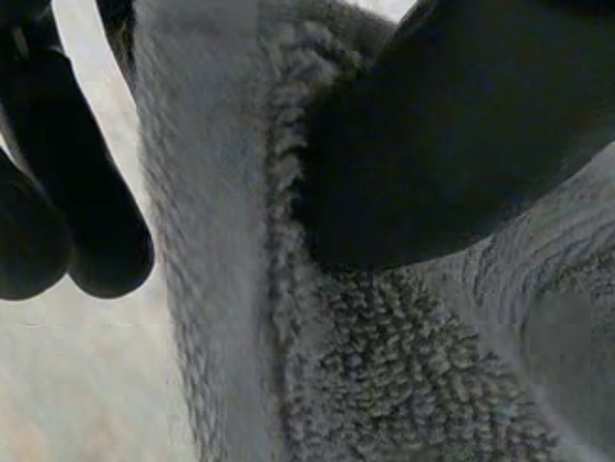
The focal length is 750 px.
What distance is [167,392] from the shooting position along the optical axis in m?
0.633

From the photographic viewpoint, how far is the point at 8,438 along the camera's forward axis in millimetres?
595

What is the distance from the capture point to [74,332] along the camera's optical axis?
63.5cm

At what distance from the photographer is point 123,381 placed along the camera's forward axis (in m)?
0.629

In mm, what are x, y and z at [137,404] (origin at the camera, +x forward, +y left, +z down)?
(625, 148, 150)

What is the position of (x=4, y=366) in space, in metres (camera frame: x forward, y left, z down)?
(0.614, 0.262, 0.117)

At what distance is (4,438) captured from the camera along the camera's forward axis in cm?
59.4

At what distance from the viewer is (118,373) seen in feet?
2.067

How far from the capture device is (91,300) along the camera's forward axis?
645 mm

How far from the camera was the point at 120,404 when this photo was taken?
622 millimetres

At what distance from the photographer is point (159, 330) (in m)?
0.647
